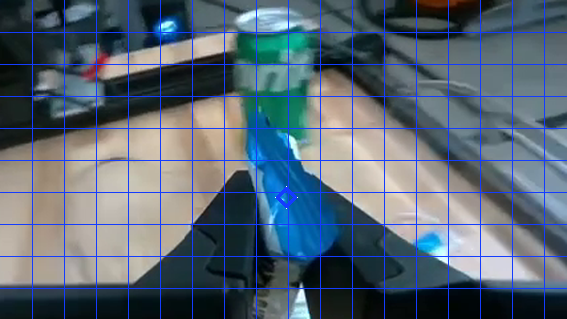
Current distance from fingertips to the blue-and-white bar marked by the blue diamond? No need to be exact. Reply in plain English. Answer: Distance from the claw tips to the blue-and-white bar marked by the blue diamond is estimated at 27 mm.
